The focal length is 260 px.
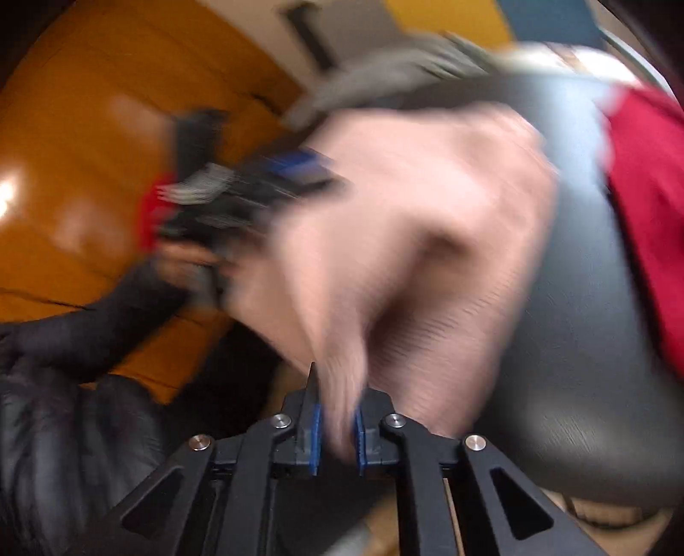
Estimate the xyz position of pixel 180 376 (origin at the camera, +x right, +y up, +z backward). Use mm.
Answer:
(-816, -406, -1163)

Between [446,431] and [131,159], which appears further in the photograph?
[131,159]

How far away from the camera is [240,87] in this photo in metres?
1.046

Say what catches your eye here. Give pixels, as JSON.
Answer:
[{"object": "pink sweater", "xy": [428, 214]}, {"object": "black sleeve", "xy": [85, 333]}]

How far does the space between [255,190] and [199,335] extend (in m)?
1.282

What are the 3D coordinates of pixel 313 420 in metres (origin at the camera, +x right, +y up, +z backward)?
(-0.008, -0.040, -0.081)

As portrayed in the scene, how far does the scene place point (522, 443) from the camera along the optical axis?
4.39 inches

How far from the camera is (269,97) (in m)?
1.157

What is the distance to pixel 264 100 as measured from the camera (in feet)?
3.754

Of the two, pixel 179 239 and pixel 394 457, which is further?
pixel 179 239

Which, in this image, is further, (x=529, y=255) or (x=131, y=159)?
(x=131, y=159)

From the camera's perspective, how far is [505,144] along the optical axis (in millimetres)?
185

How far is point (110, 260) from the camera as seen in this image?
0.865 m

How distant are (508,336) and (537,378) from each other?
0.036m

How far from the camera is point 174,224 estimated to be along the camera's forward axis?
18.1 centimetres

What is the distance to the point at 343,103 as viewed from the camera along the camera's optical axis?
0.526 metres

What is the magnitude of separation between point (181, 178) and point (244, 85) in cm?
147.8

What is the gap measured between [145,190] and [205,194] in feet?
3.860
